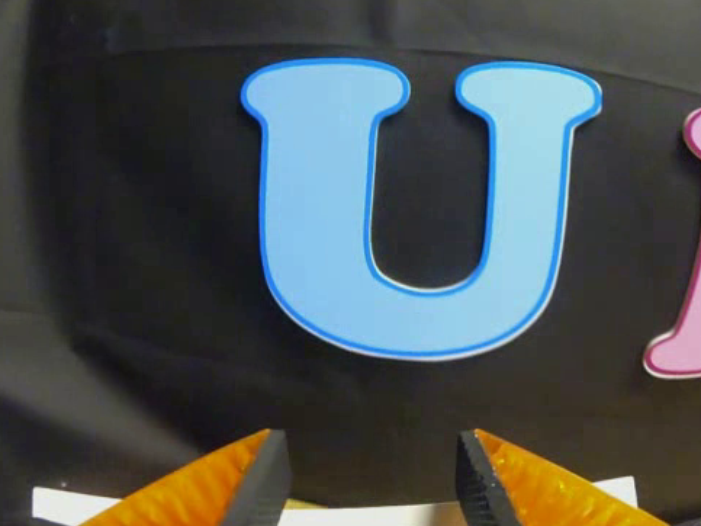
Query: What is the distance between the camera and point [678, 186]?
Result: around 34.2 centimetres
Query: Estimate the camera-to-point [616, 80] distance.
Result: around 33.6 centimetres
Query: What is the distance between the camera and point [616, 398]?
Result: around 40.6 centimetres
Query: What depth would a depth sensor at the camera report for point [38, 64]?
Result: around 48.8 centimetres
